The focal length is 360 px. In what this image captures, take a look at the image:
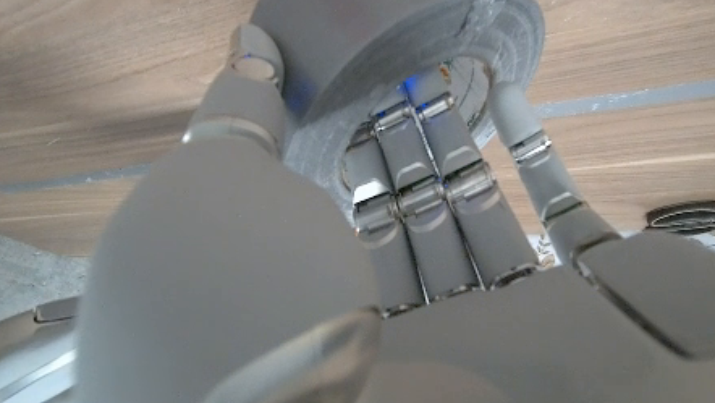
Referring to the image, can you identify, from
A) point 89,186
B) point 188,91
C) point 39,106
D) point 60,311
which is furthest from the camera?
point 89,186

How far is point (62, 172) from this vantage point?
497mm

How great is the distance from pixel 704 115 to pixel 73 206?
80.2 centimetres

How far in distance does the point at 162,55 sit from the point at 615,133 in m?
0.41

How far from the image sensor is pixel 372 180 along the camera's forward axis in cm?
12.0

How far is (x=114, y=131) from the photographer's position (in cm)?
40.7

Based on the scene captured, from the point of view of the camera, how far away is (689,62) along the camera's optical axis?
0.25 meters

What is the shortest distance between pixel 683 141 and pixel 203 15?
433 mm

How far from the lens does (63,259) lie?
86.4cm

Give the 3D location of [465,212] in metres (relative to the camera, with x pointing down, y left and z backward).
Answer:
(0.003, -0.033, -0.108)

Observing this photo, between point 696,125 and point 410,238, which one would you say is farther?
point 696,125

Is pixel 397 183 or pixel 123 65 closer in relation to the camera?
pixel 397 183

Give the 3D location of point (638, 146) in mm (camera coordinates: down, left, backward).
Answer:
(-50, -279, -335)

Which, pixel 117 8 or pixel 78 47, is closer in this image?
pixel 117 8

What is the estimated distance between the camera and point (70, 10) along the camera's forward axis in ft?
0.92

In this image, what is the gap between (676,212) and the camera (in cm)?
40.7

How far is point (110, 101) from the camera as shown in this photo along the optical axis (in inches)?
14.25

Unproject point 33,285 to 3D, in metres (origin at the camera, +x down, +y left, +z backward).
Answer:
(0.164, 0.679, -0.810)

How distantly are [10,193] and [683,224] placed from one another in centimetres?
93.3

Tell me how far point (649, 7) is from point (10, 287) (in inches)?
42.46

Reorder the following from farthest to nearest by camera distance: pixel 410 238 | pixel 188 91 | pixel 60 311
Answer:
pixel 188 91 → pixel 60 311 → pixel 410 238

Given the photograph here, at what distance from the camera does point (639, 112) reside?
11.82 inches

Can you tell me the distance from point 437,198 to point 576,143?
1.000ft
